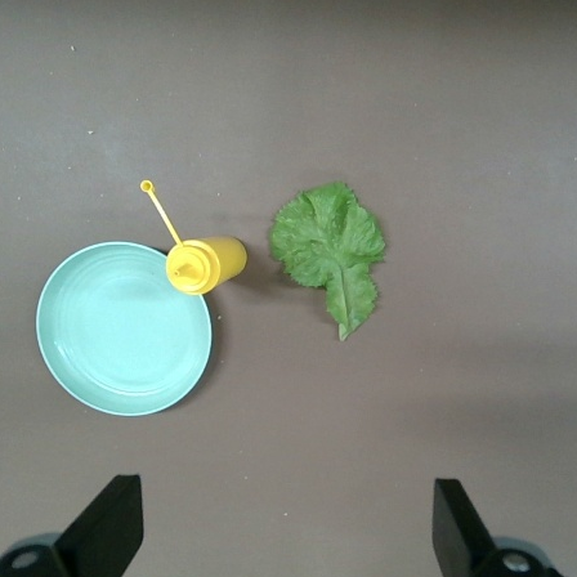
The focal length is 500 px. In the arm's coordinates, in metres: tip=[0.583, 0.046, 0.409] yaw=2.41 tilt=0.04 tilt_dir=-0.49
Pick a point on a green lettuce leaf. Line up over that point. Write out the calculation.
Green lettuce leaf: pixel (326, 238)
Going straight down, the gripper lands at: (324, 316)
Error right in the image ≈ 0.003 m
Error up in the image ≈ 0.087 m
Image right, in the arm's axes = (cos(yaw), sin(yaw)) = (cos(2.41), sin(2.41)) = (-0.744, 0.668)
Image up, in the arm's axes = (-sin(yaw), cos(yaw)) = (-0.668, -0.744)
Move = error right · image right + error up · image up = 0.003 · (-0.744, 0.668) + 0.087 · (-0.668, -0.744) = (-0.060, -0.063) m
Target = tip + move = (0.583, 0.046) + (-0.060, -0.063) = (0.523, -0.017) m
Distance to move = √((-0.060)² + (-0.063)²) = 0.087 m
Lined up before moving (within 0.02 m)? 0.087 ≥ 0.02, so no
